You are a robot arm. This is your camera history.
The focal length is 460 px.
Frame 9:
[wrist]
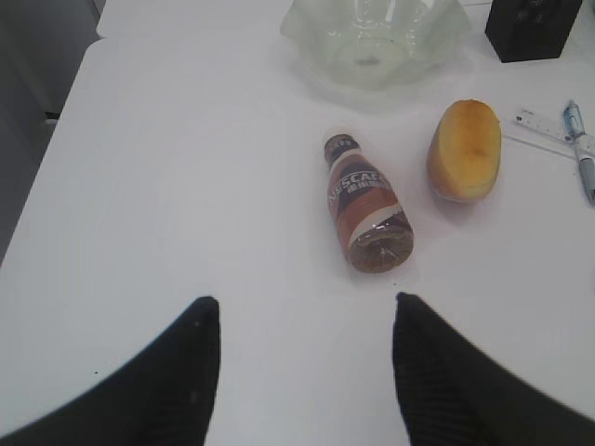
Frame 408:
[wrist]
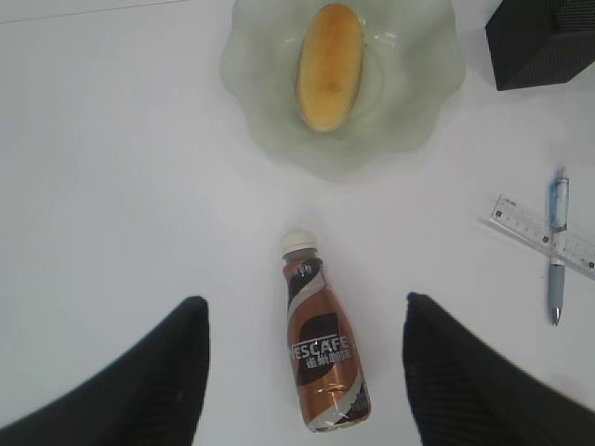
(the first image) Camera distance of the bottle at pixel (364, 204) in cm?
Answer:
about 36.7 cm
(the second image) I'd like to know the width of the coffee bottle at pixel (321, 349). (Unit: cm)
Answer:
about 5.5 cm
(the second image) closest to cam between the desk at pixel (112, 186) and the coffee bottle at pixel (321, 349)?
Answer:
the coffee bottle
